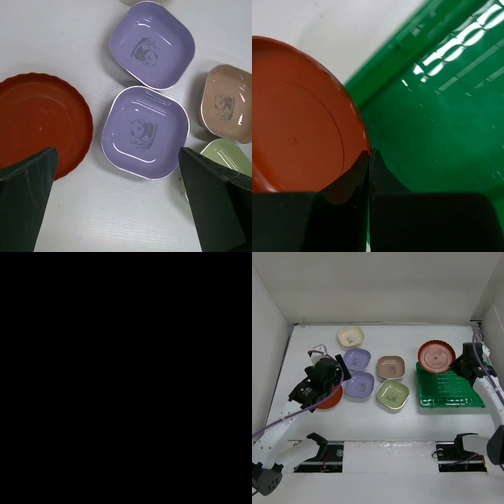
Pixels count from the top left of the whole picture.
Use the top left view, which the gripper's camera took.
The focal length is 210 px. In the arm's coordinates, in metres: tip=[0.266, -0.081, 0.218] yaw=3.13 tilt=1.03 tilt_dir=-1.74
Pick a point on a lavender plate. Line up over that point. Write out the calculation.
Lavender plate: pixel (145, 131)
Spot straight below the gripper: (91, 153)
Error right in the image ≈ 0.096 m
Error up in the image ≈ 0.038 m
Image right, in the arm's axes = (cos(yaw), sin(yaw)) = (cos(3.13), sin(3.13)) = (-1.000, 0.012)
Image up, in the arm's axes = (-sin(yaw), cos(yaw)) = (-0.012, -1.000)
Move = error right × image right + error up × image up = 0.096 × (-1.000, 0.012) + 0.038 × (-0.012, -1.000) = (-0.096, -0.037) m
Target = tip + move = (0.266, -0.081) + (-0.096, -0.037) = (0.170, -0.118) m
Distance to move = √((-0.096)² + (-0.037)²) = 0.103 m
Lined up already (within 0.02 m)? 0.103 ≥ 0.02, so no
